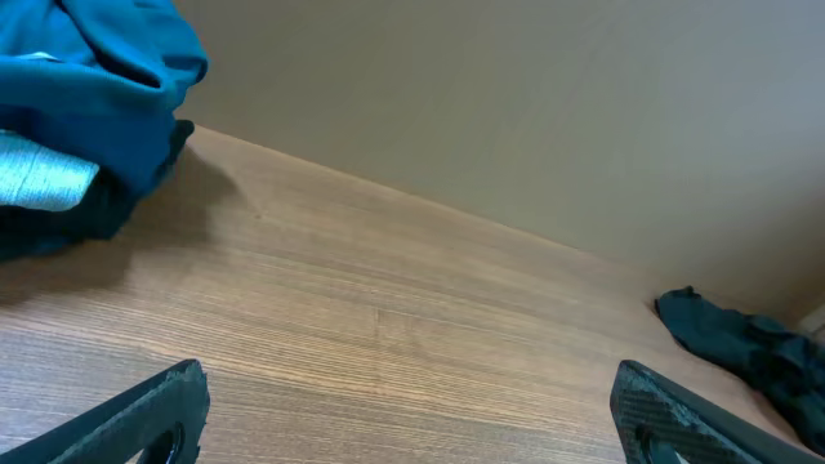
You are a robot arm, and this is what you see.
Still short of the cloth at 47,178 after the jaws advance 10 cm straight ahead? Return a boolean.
True
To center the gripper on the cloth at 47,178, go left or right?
Pretty sure it's left.
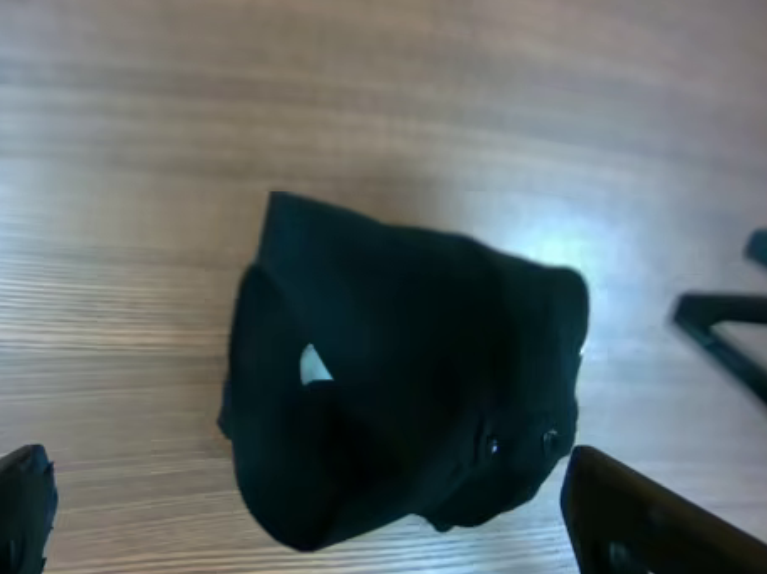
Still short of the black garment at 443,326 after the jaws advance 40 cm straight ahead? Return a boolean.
False
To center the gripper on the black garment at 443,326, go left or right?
Pretty sure it's right.
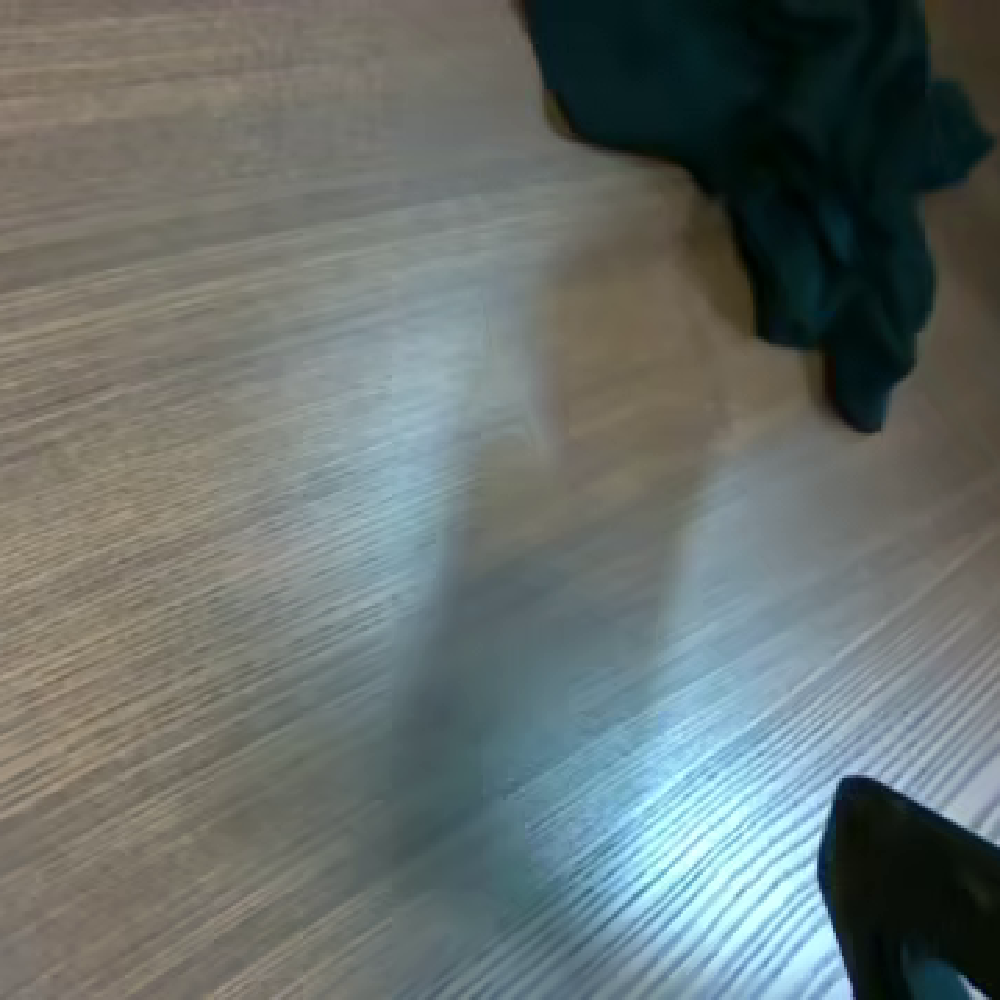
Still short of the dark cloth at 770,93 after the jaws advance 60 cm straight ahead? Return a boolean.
False
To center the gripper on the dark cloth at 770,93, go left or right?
Pretty sure it's right.
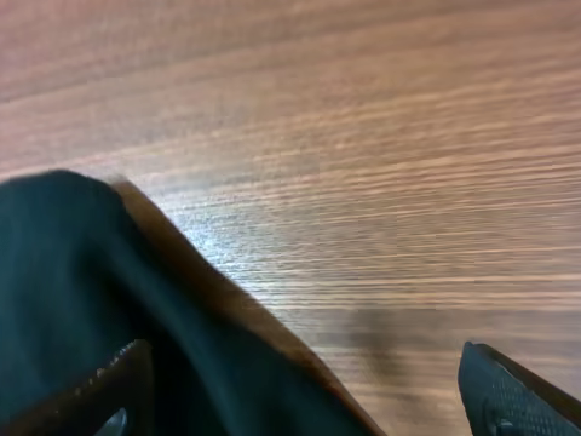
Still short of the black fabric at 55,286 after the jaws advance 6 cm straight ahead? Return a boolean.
True
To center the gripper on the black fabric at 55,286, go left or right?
Pretty sure it's left.
